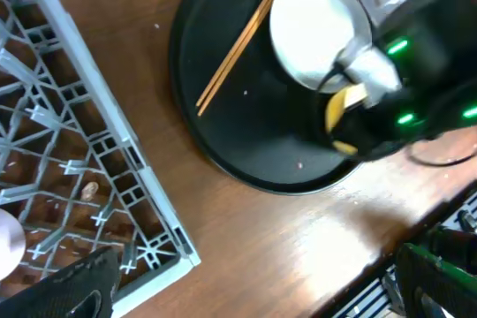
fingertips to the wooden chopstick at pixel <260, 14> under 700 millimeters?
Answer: yep
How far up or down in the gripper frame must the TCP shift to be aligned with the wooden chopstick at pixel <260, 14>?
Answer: 79 millimeters up
